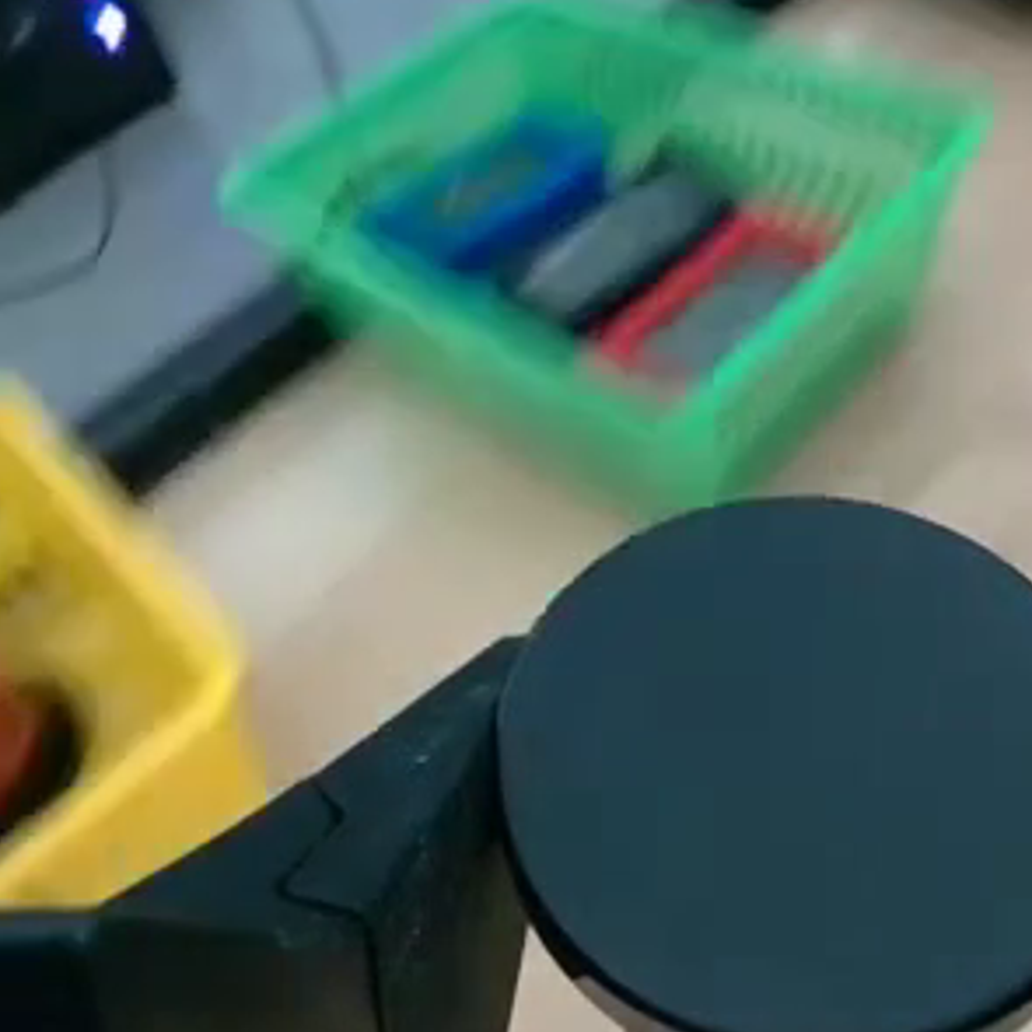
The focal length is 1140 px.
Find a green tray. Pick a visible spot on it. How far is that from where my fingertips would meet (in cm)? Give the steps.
Where the fingertips would meet: at (771, 675), depth ≈ 11.0 cm
Green tray: at (841, 148), depth ≈ 27.0 cm
Ahead = object depth − fingertip depth = 27.0 − 11.0 = 16.0 cm
Right of the fingertips ≈ 3.2 cm
Down from the fingertips ≈ -9.7 cm
Distance = √(ahead² + right² + down²) = √(16.0² + 3.2² + (-9.7)²) = 19.0 cm
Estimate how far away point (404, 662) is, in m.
0.245
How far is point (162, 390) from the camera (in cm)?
29.1
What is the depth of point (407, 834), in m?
0.066
